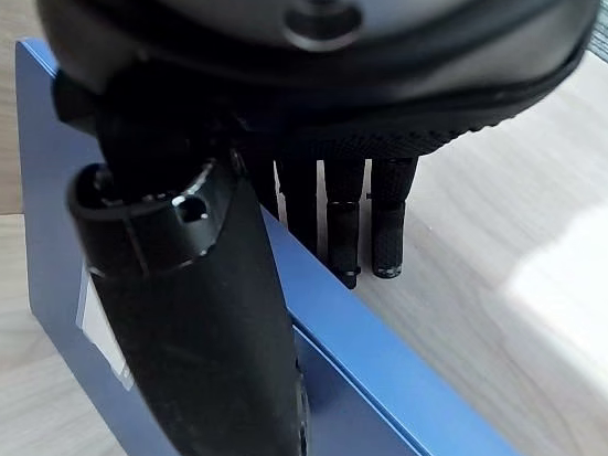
Prompt: Which one's nearer, the spot at pixel (x=266, y=437) or the spot at pixel (x=309, y=435)? Tell me briefly.
Response: Closer: the spot at pixel (x=266, y=437)

Prompt: The spot at pixel (x=31, y=9) vs the spot at pixel (x=349, y=386): how much deeper into the scene is the first? (in inches) Tell me briefly.
Response: About 4.7 inches further away.

Prompt: Is the spot at pixel (x=129, y=381) located more distant from the camera compared to the spot at pixel (x=294, y=327)? Answer yes or no.
Response: Yes.

Prompt: Say the depth of the spot at pixel (x=83, y=165). (in inches) Tell me briefly.
Response: Depth: 4.9 inches.

Prompt: How far is the spot at pixel (x=349, y=386) to the spot at pixel (x=31, y=9)? (in inches) Tell me briefly.
Response: Roughly 10.6 inches.

